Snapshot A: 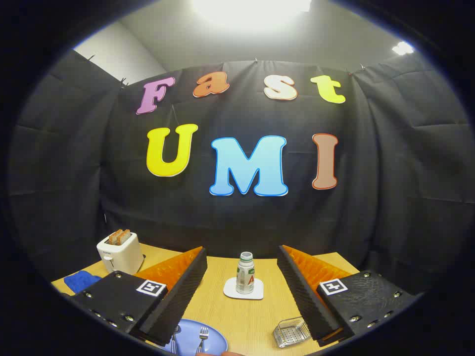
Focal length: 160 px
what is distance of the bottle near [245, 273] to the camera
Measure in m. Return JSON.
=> {"estimate_m": 0.414}
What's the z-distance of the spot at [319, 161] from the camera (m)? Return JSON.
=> {"estimate_m": 0.674}
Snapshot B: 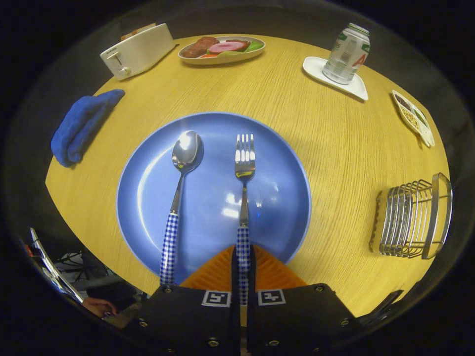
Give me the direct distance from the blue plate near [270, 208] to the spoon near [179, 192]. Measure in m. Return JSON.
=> {"estimate_m": 0.094}
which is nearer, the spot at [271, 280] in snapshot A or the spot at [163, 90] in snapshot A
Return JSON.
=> {"estimate": "spot at [271, 280] in snapshot A"}
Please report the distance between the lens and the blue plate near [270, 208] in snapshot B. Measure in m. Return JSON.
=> {"estimate_m": 0.153}
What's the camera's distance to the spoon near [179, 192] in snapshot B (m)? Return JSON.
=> {"estimate_m": 0.160}
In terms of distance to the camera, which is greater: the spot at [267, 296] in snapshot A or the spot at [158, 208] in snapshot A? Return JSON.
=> {"estimate": "spot at [158, 208] in snapshot A"}
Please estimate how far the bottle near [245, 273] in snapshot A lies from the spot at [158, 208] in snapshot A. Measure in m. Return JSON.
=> {"estimate_m": 0.598}
